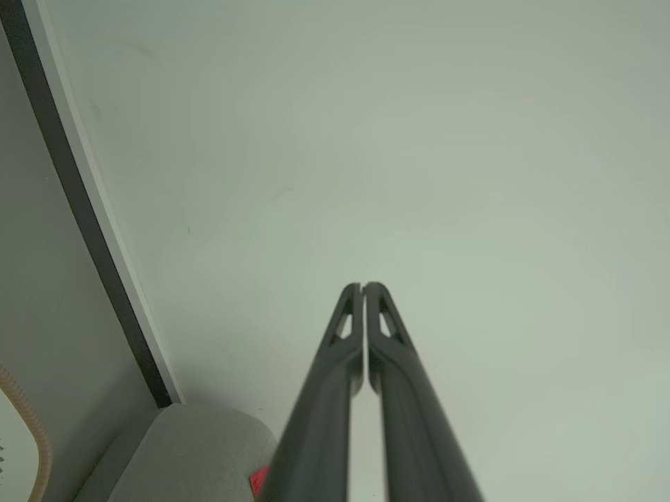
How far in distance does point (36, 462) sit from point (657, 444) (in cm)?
131.3

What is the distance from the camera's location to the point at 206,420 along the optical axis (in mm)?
666

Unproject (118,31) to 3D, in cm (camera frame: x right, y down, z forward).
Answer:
(-29.9, -30.6, 48.7)

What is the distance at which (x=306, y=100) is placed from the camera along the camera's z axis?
50.9cm

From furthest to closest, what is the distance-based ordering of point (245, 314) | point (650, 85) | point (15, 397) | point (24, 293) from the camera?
point (245, 314) > point (24, 293) > point (650, 85) > point (15, 397)

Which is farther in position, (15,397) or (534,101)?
(534,101)

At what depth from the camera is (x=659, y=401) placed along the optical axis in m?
0.737

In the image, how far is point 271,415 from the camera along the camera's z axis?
84.6 cm

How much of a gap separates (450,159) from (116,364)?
0.772 meters

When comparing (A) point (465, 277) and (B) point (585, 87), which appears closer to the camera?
(B) point (585, 87)

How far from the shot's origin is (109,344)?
70.4 centimetres

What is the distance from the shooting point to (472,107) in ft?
1.628

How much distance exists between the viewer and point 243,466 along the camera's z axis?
0.591m

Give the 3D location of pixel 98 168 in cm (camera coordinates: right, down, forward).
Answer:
(-39.1, -13.7, 58.3)

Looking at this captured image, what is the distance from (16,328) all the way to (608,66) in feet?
3.090

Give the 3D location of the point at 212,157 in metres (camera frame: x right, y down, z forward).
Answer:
(-0.194, -0.148, 0.559)

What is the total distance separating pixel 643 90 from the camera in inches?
18.22

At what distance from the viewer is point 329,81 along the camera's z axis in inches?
19.52

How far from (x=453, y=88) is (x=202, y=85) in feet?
1.198

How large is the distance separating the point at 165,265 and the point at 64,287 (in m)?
0.163

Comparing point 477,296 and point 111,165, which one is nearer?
point 111,165

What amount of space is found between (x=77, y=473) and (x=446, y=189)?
0.826 meters

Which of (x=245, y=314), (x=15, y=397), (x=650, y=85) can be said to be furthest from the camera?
(x=245, y=314)
